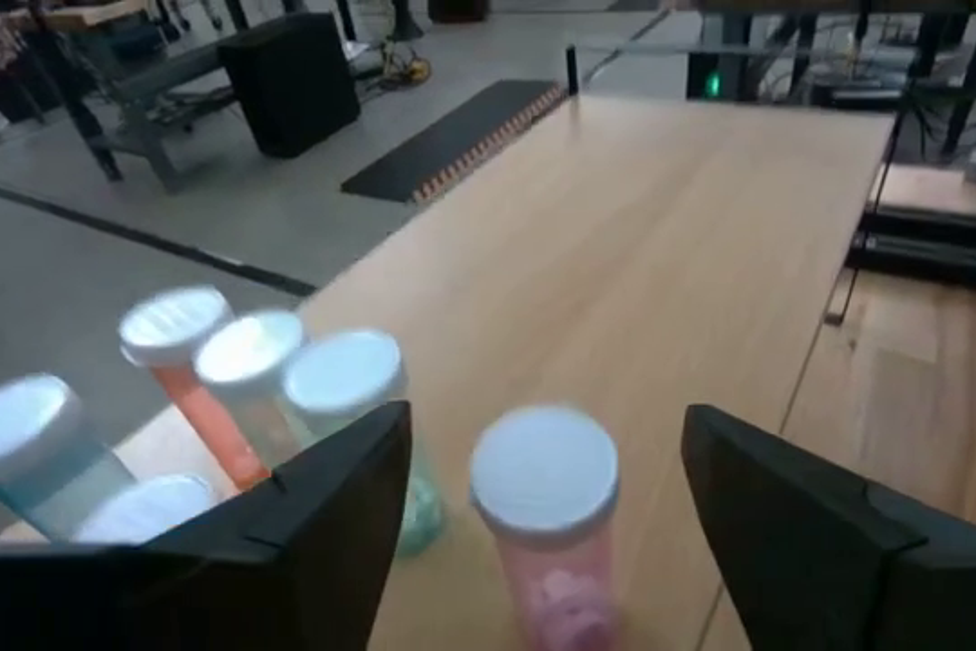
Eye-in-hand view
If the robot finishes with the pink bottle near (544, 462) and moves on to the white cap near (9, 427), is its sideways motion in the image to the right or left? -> Left
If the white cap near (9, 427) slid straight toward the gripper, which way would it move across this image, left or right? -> Right
